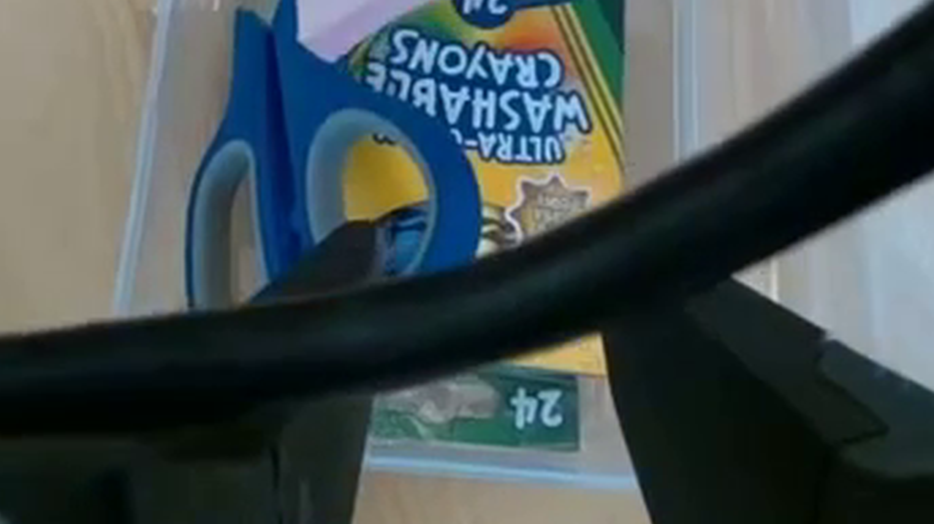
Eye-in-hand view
* **sideways alignment to the blue-handled scissors:** 3 centimeters to the left
